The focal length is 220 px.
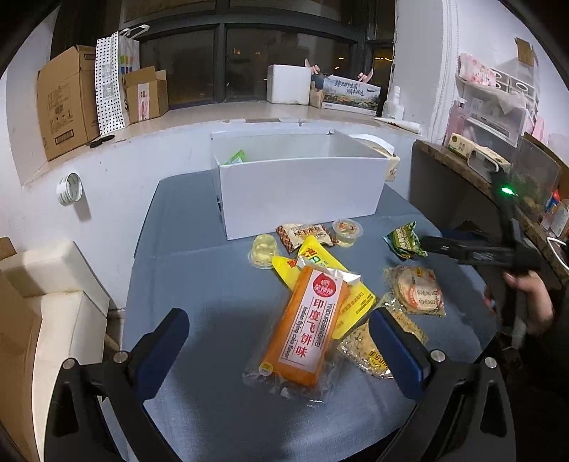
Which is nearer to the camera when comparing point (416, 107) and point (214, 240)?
point (214, 240)

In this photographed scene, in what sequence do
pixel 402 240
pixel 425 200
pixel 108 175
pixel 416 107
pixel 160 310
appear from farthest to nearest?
pixel 425 200, pixel 416 107, pixel 108 175, pixel 402 240, pixel 160 310

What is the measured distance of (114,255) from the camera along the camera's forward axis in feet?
1.91

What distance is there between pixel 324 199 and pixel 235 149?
0.23m

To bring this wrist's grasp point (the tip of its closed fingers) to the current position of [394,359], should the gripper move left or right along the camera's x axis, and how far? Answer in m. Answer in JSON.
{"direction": "right", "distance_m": 0.050}

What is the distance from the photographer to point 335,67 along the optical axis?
2.746 feet

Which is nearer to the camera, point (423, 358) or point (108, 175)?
point (423, 358)

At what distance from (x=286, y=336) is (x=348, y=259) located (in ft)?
0.52

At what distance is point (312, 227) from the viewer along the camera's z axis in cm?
32.7

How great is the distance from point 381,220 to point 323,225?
0.415 ft

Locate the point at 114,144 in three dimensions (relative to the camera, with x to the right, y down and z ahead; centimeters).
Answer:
(-41.4, -25.3, 38.2)

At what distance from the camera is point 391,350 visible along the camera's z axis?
0.08 meters

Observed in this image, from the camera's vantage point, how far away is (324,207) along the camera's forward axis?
1.122ft

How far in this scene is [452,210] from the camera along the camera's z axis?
1.01 meters

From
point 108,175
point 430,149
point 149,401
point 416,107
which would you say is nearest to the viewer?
point 149,401

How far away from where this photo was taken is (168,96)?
736 millimetres

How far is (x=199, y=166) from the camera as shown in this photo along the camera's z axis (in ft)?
1.67

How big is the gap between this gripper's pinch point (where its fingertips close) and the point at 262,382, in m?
0.11

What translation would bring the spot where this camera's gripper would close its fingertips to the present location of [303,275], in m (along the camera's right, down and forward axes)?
(0.025, -0.002, 0.111)

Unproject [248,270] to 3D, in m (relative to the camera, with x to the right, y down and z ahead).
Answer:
(-0.042, 0.032, 0.282)

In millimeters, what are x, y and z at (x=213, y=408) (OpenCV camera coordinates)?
(-61, 148, 152)

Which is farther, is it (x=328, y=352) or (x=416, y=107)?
(x=416, y=107)

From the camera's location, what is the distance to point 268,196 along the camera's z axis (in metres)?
0.29

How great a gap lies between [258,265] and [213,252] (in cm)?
7.0

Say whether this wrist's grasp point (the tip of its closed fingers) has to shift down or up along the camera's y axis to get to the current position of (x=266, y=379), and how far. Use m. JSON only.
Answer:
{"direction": "down", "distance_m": 0.091}

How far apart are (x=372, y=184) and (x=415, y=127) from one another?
591 mm

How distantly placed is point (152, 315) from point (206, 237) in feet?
0.48
